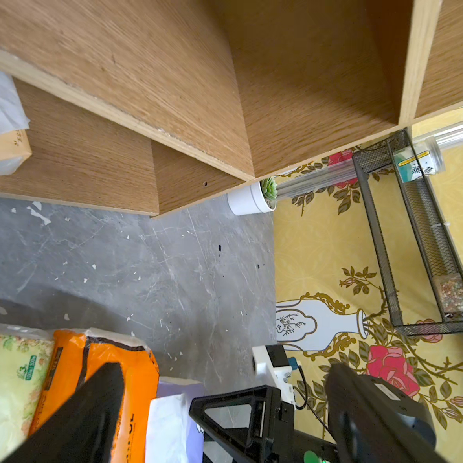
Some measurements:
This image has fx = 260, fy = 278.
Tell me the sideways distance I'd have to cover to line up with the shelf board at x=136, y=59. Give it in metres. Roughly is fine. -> Around 0.05 meters left.
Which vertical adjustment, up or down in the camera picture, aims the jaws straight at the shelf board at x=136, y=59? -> Up, as the camera sees it.
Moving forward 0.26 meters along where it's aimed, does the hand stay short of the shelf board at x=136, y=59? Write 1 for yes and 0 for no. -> 0
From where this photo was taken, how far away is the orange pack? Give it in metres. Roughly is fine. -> Estimated at 0.20 meters.
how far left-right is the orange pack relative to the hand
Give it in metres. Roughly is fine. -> About 0.10 meters left, I think.
